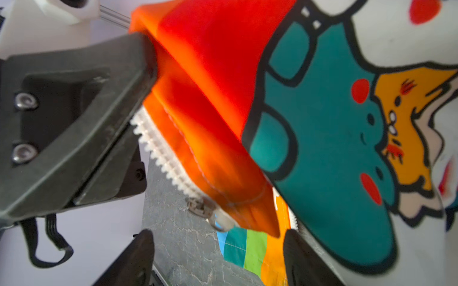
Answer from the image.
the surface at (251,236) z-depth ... 28 cm
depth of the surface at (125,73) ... 6 cm
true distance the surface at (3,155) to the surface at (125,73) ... 6 cm
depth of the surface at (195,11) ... 6 cm
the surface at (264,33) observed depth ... 7 cm
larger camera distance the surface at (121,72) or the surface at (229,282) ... The surface at (229,282)
